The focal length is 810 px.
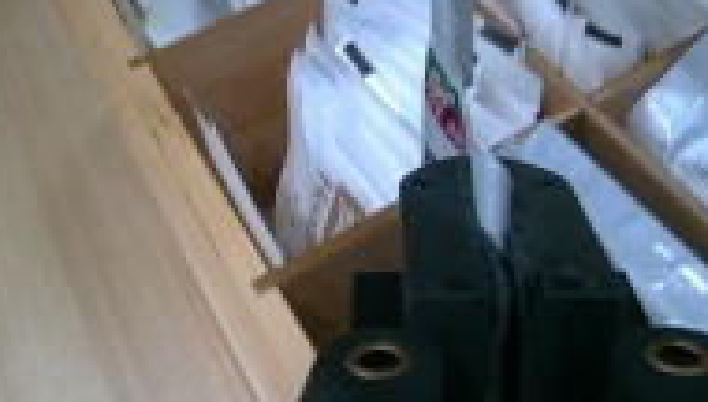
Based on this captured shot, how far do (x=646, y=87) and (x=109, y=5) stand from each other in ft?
0.42

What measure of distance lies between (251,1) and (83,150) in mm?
103

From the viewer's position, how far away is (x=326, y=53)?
0.18 meters

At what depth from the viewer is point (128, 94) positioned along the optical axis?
0.18m

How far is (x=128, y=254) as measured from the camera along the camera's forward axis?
0.804ft

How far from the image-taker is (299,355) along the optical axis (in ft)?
0.43

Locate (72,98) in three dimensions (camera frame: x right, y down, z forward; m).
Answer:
(-0.099, -0.036, 0.291)

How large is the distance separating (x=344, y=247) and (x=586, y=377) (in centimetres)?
7.3

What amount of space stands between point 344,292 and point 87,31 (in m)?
0.09

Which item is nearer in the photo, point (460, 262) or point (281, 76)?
point (460, 262)

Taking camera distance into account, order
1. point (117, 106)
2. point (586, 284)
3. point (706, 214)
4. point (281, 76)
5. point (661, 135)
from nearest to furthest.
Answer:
point (586, 284), point (706, 214), point (661, 135), point (117, 106), point (281, 76)

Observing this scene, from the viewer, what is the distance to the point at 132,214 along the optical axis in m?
0.26

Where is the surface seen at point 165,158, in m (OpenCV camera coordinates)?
(-0.037, -0.009, 0.164)

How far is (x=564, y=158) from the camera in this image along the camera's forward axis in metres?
0.15

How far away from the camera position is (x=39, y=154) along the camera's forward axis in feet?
0.91

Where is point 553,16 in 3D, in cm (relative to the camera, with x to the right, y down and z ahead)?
(4.4, -4.1, 17.5)

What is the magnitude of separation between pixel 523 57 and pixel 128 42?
9.0cm

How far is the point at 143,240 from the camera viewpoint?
0.25 m

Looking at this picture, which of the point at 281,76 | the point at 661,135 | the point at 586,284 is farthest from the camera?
the point at 281,76

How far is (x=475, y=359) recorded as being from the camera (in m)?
0.08

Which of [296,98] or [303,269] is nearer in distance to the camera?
[303,269]

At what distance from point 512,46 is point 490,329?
3.95 inches

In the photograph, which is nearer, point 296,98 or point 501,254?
point 501,254
